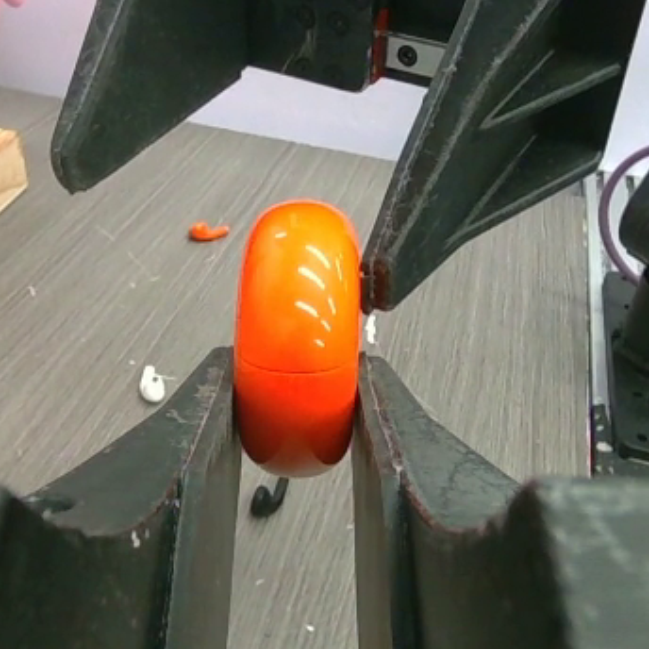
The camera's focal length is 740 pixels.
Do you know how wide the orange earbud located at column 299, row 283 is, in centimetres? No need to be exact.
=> Looks like 2 cm.
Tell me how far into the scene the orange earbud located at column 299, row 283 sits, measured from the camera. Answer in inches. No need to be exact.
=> Looks like 4 in.
